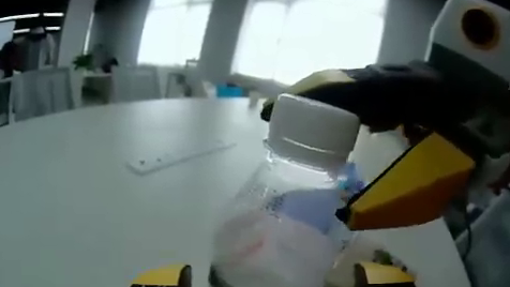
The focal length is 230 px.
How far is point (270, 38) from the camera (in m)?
2.477
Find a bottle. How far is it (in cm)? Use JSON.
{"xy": [273, 243], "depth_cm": 8.0}
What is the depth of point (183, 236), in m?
0.242
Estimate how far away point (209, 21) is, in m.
2.732
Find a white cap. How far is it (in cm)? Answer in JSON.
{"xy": [312, 132], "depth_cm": 6.8}
